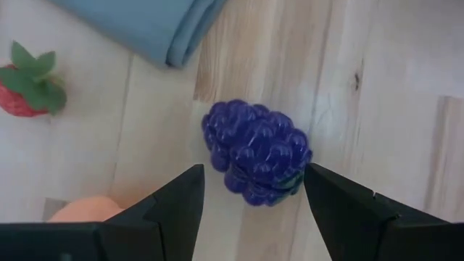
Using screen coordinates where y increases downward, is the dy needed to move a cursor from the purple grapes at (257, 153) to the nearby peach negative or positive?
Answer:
positive
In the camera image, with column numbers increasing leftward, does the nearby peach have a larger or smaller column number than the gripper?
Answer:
larger
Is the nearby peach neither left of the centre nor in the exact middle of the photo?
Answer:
no
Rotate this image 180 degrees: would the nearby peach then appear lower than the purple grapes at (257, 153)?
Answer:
no
